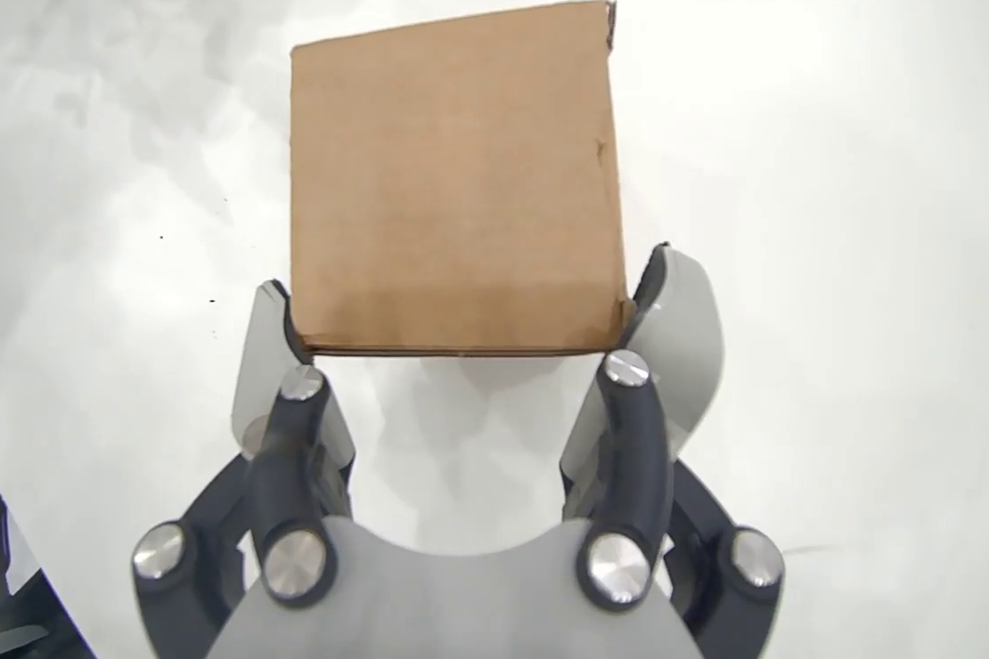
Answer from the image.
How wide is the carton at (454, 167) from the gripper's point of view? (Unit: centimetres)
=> Approximately 7.8 cm.
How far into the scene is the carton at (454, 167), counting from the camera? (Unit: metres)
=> Approximately 0.099 m.
